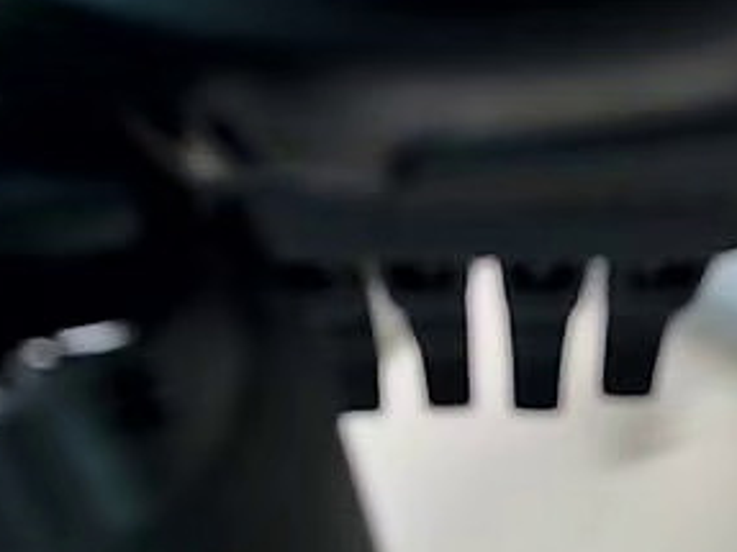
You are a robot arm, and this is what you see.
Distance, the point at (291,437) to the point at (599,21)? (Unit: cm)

4.0 centimetres

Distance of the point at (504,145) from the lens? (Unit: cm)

5.9 centimetres

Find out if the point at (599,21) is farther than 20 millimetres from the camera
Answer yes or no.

yes

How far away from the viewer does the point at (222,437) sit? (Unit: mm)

62 millimetres

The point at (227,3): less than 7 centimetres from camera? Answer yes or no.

yes

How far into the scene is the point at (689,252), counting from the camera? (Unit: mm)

68 millimetres

